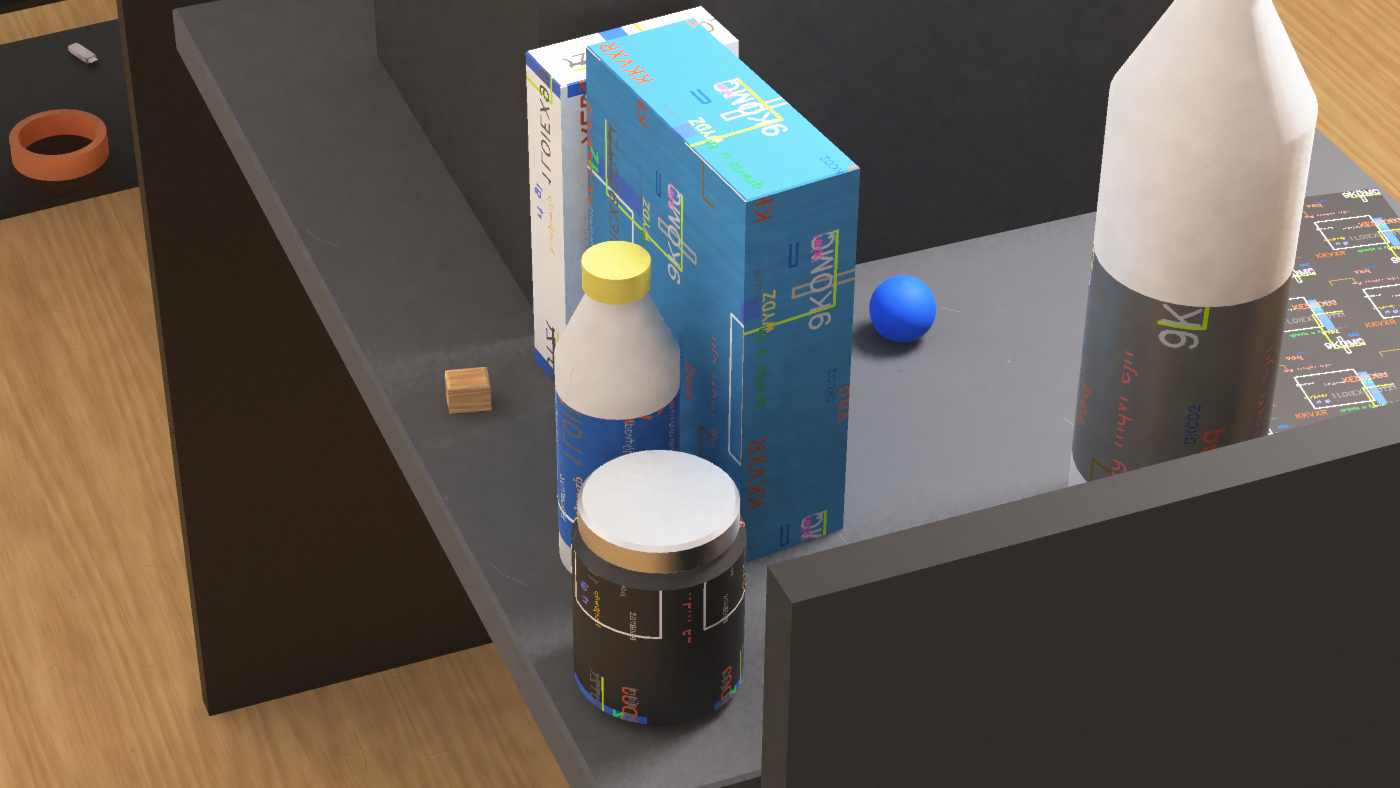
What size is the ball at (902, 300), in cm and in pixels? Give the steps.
Actual size ≈ 3.3 cm
Edges: (902, 275), (902, 341)
Apparent size = 341 − 275 = 66 px
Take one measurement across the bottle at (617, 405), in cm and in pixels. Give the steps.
Actual size ≈ 5.5 cm
Edges: (555, 407), (679, 405)
Apparent size = √((679 − 555)² + (407 − 405)²) = 124 px
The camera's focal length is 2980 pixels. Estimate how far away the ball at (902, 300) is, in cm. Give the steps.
Distance = focal length × actual size ÷ apparent size = 2980 × 3.3 ÷ 66 = 149.0 cm
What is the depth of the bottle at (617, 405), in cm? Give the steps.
Distance = focal length × actual size ÷ apparent size = 2980 × 5.5 ÷ 124 = 132.2 cm
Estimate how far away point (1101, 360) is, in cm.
132.5
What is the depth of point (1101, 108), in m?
1.58
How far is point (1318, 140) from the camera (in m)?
1.68
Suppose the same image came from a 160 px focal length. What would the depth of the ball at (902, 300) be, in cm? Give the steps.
Distance = focal length × actual size ÷ apparent size = 160 × 3.3 ÷ 66 = 8.0 cm
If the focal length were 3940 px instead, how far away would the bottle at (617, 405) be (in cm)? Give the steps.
Distance = focal length × actual size ÷ apparent size = 3940 × 5.5 ÷ 124 = 174.8 cm
